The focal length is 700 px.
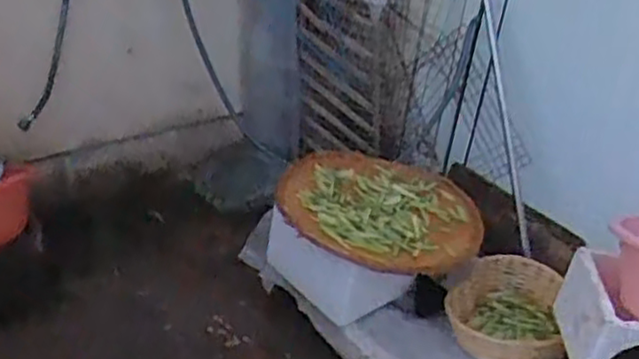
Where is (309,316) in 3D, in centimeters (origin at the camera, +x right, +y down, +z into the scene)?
(-2.4, 33.4, 170.3)

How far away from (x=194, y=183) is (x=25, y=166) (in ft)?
1.639

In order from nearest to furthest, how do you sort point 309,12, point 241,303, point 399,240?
point 399,240, point 241,303, point 309,12

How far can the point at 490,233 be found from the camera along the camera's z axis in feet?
5.551

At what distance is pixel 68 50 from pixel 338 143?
0.945 metres

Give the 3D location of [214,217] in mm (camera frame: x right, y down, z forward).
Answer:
(-334, 121, 2213)

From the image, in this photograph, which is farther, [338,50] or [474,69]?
[338,50]

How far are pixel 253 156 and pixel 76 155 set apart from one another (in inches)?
21.65

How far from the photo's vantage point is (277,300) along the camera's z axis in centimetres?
179.9

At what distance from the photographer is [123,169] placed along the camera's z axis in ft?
7.313

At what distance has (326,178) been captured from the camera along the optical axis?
1.686 meters

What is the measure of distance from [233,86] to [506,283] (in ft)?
3.687

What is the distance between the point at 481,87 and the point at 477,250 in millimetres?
438

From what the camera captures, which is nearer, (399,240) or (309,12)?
(399,240)

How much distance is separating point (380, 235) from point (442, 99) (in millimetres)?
488

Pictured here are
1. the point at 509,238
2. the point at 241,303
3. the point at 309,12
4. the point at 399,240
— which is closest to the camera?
the point at 399,240

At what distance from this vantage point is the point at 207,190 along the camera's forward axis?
221.4 centimetres

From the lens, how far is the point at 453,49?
1.768 m

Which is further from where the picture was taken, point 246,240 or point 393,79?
point 246,240

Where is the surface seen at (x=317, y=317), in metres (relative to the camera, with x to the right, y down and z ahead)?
(-0.004, 0.330, 1.670)

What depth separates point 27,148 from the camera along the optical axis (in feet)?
6.751

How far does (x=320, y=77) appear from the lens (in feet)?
7.045

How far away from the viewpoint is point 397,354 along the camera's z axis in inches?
58.91
